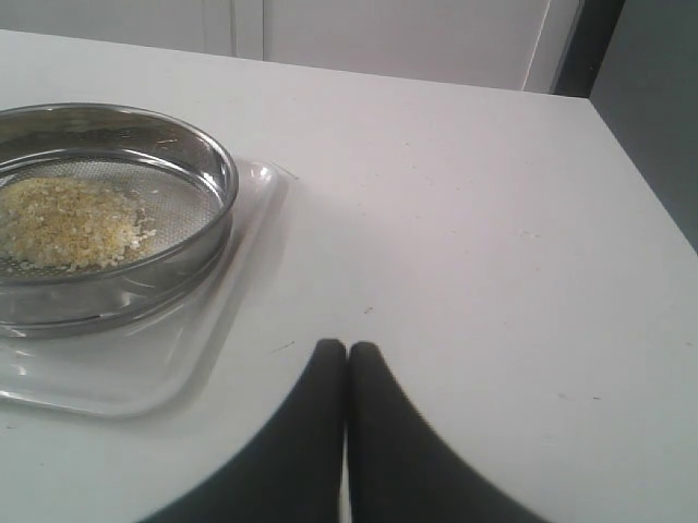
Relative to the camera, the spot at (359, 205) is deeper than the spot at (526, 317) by 9cm.
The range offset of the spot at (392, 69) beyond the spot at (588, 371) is 51cm.
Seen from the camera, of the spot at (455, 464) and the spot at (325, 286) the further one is the spot at (325, 286).
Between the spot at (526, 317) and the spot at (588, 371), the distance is 5cm.
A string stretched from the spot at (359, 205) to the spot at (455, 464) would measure 38cm.
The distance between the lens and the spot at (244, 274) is 37cm.
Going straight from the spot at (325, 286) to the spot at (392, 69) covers 56cm.
